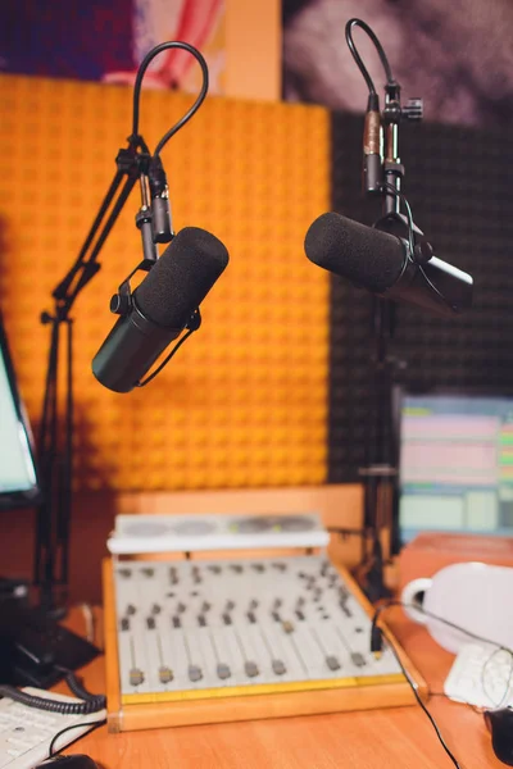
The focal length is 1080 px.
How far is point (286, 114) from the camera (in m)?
1.715
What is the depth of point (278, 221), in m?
1.718
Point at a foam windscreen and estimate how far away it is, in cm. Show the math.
Location: (355, 251)
Endpoints: (308, 231), (402, 271)
Size in pixels = √((402 - 308)² + (271 - 231)²) = 102 px
True size ≈ 10.3 cm
Distance from the camera = focal length × true size / size in pixels = 1080 × 10.3 / 102 = 109.1 cm
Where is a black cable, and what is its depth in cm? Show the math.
Location: (140, 83)
Endpoints: (154, 157), (184, 42)
Size in pixels = √((184 - 154)² + (157 - 42)²) = 119 px
True size ≈ 11.9 cm
Distance from the camera = focal length × true size / size in pixels = 1080 × 11.9 / 119 = 108.0 cm
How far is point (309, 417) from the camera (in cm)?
174.4
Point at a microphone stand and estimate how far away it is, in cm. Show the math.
Location: (60, 318)
Endpoints: (41, 606), (172, 41)
Size in pixels = √((172 - 41)² + (606 - 41)²) = 580 px
True size ≈ 75.8 cm
Distance from the camera = focal length × true size / size in pixels = 1080 × 75.8 / 580 = 141.1 cm
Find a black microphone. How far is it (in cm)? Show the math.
Location: (160, 308)
Endpoints: (104, 386), (212, 235)
Size in pixels = √((212 - 104)² + (386 - 235)²) = 186 px
True size ≈ 18.6 cm
Distance from the camera = focal length × true size / size in pixels = 1080 × 18.6 / 186 = 108.0 cm
